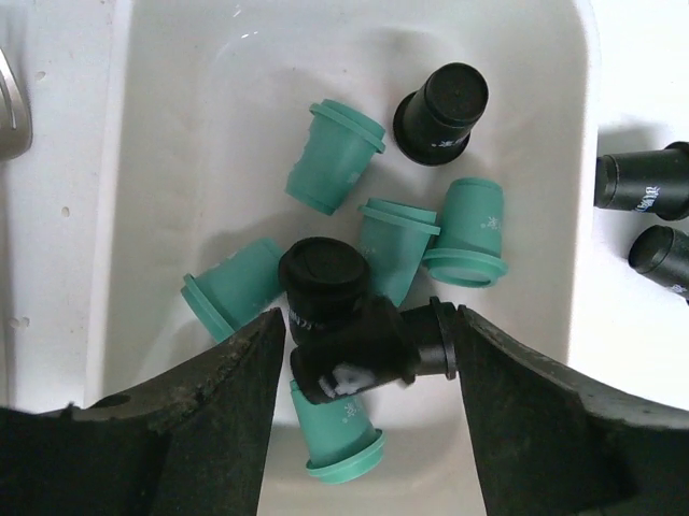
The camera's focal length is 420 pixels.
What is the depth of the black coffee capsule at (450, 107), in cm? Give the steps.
Physical span: about 4.6 cm
Edge pixels: (405, 153), (482, 76)
Apparent span = sqrt((482 - 405)^2 + (153 - 76)^2) = 109 px
Depth = focal length * physical span / apparent span = 420 * 4.6 / 109 = 17.7 cm
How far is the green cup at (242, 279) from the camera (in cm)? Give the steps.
Physical span: about 4.2 cm
Edge pixels: (196, 314), (282, 250)
Apparent span = sqrt((282 - 196)^2 + (314 - 250)^2) = 107 px
Depth = focal length * physical span / apparent span = 420 * 4.2 / 107 = 16.5 cm
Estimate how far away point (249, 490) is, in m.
0.103
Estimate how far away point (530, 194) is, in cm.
17.4
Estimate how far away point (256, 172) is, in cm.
19.6
